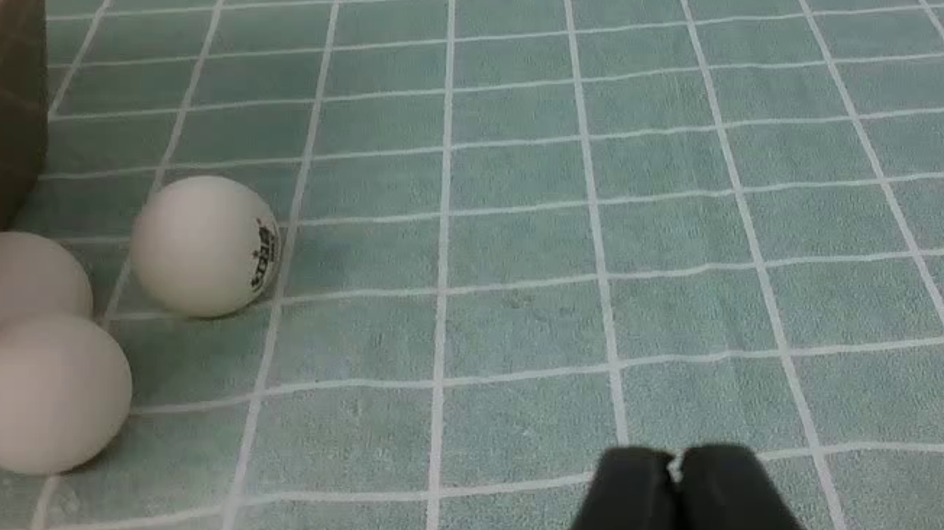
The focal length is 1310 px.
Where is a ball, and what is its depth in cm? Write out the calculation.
Position in the image: (42, 381)
Opposite edges: (42, 316), (42, 474)
Span in pixels = 474 - 316 = 158 px
True span ≈ 3.9 cm
Distance = focal length · true span / span in pixels = 1310 · 3.9 / 158 = 32.3 cm
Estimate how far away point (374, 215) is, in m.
0.43
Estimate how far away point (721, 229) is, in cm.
41.3
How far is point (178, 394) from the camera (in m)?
0.36
